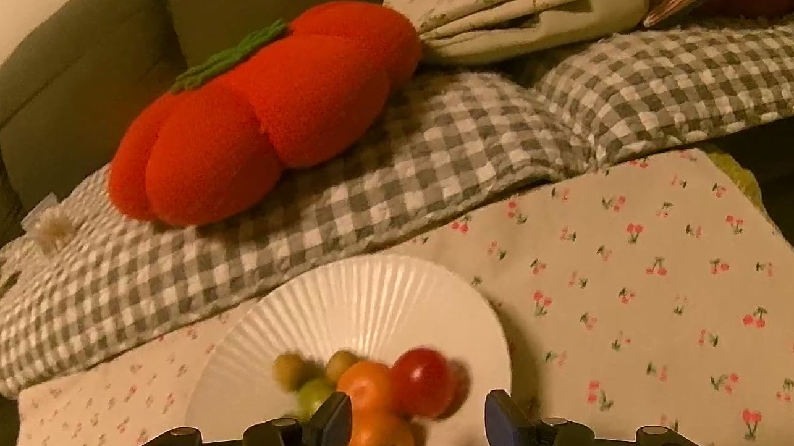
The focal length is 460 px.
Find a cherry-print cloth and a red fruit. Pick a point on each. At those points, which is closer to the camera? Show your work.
Cherry-print cloth: pixel (642, 291), depth ~ 27.0 cm
Red fruit: pixel (423, 381), depth ~ 22.7 cm
Comparison: 22.7 < 27.0
Closer to the camera: red fruit
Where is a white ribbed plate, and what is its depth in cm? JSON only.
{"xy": [375, 306], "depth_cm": 30.5}
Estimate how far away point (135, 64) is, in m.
0.703
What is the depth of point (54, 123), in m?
0.733
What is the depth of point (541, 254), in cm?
32.1
